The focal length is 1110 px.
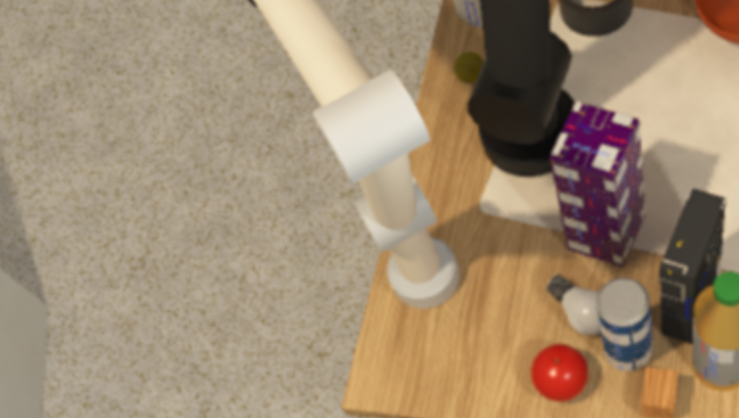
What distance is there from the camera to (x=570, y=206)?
116.3cm

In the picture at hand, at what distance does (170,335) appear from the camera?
2.20 metres

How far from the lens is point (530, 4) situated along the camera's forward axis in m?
1.08

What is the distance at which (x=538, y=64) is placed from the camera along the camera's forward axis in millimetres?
1179

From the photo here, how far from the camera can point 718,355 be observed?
1.06 metres
